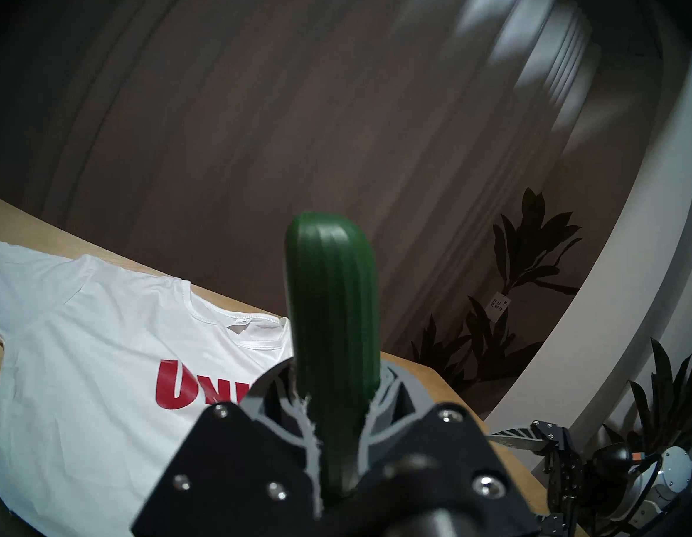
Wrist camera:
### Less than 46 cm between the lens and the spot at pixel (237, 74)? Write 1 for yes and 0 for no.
0

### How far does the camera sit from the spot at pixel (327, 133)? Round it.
102 cm

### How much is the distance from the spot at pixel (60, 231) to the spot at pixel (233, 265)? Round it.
74 cm

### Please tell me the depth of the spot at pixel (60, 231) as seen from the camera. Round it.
34 cm

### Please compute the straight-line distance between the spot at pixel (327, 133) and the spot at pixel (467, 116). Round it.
64 cm

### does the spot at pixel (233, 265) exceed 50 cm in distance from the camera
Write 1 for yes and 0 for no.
1

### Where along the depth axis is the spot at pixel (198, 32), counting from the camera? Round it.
74 cm

